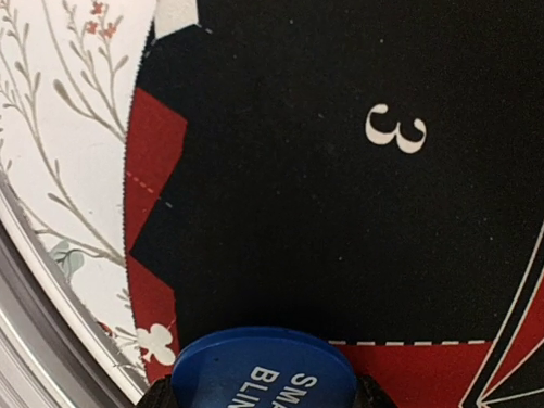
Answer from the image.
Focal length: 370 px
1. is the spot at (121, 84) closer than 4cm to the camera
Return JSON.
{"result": false}
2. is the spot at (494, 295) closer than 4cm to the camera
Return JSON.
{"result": false}
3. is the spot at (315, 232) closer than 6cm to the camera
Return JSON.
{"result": false}
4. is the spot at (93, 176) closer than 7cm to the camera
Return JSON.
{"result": false}
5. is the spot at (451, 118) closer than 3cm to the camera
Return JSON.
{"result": false}
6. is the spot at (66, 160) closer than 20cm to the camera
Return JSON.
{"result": true}
